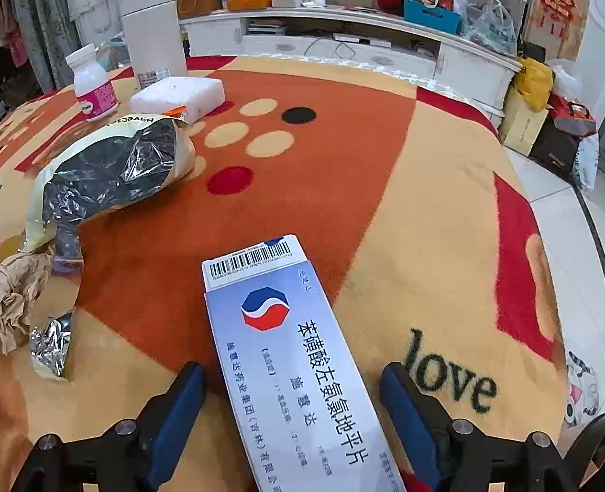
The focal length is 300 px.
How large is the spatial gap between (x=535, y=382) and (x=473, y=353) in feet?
0.155

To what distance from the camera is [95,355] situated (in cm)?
11.2

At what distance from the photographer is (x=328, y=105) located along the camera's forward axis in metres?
0.260

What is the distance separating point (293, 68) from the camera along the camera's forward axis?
1.106 feet

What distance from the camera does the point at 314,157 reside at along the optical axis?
0.661 ft

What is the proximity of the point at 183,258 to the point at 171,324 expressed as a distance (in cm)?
3.7

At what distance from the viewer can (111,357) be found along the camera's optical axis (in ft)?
0.367

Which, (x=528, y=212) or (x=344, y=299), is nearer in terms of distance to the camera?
(x=344, y=299)

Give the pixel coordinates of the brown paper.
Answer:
(21, 296)

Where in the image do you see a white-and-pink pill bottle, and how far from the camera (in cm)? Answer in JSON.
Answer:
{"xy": [95, 88], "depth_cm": 26.5}

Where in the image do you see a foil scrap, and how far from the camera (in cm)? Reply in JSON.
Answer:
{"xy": [52, 344], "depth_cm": 9.9}

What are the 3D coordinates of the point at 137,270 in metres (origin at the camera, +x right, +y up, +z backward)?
(-0.089, -0.011, -0.142)

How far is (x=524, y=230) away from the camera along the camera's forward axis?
17.6 centimetres

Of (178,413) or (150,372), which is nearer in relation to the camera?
(178,413)

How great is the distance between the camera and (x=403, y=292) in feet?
0.451

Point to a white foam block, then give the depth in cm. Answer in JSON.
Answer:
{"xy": [179, 98], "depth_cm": 22.8}

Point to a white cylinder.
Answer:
[152,38]

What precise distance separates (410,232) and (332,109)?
6.05 inches

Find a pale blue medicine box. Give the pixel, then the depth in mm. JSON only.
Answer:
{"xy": [301, 407], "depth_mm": 87}

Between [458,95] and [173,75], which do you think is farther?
[458,95]

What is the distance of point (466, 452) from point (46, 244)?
20.8 cm

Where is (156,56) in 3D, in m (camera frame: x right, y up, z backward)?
(-0.156, 0.222, -0.252)

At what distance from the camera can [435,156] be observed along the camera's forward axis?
21.5 cm
